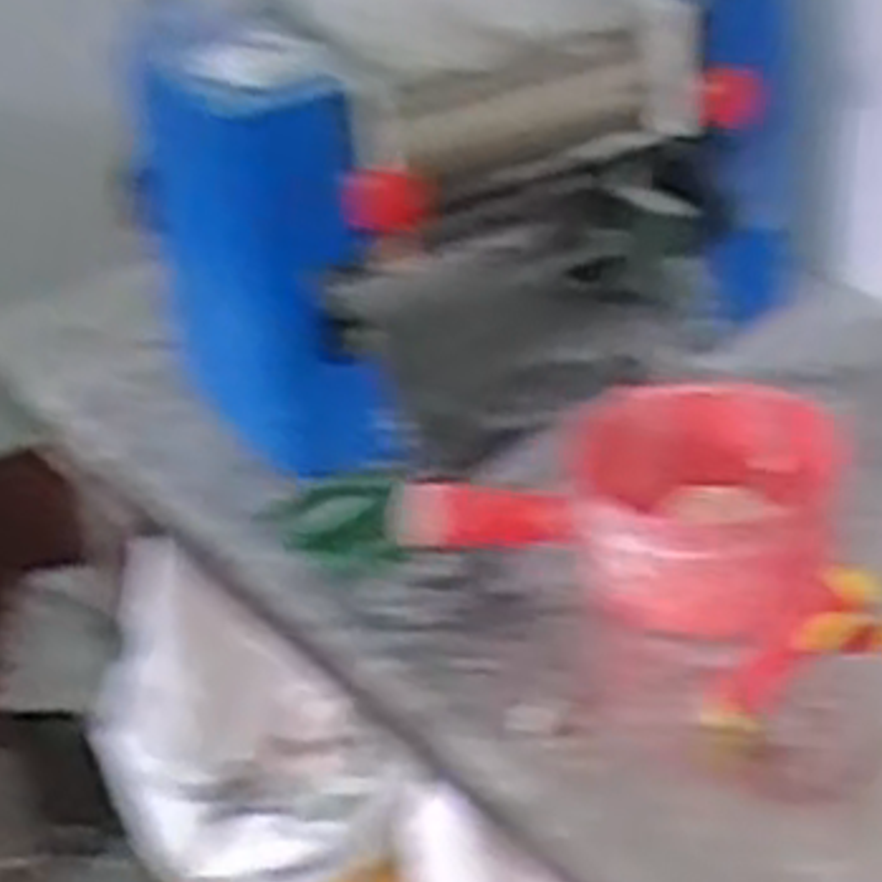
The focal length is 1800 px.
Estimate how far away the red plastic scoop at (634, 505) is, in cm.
117.6
